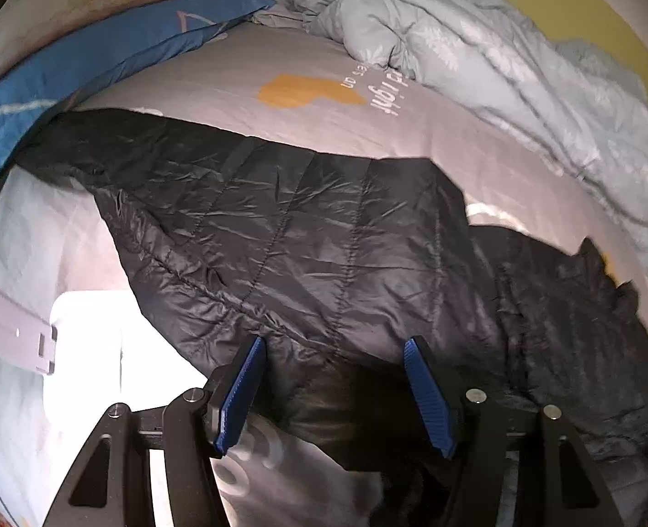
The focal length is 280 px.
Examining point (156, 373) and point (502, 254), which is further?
point (502, 254)

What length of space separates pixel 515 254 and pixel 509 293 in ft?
0.17

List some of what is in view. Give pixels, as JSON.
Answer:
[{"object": "blue pillow", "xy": [83, 67]}]

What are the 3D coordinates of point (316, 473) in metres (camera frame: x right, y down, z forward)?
(-0.005, 0.100, 0.107)

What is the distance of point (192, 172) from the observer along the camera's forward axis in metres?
0.18

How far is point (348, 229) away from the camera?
0.17 metres

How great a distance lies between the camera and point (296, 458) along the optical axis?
0.11 m

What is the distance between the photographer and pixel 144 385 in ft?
0.37

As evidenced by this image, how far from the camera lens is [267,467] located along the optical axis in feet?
0.34

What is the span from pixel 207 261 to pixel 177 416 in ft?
0.32

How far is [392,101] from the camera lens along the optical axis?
0.34 m

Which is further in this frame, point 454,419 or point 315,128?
point 315,128

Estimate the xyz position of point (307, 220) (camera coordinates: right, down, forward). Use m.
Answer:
(-0.011, -0.028, 0.178)

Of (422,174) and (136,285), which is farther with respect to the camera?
(422,174)

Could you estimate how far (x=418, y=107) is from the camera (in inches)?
14.08

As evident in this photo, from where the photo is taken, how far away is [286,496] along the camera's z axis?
99mm

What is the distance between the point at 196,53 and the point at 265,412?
0.53m

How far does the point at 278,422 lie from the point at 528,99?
572 millimetres
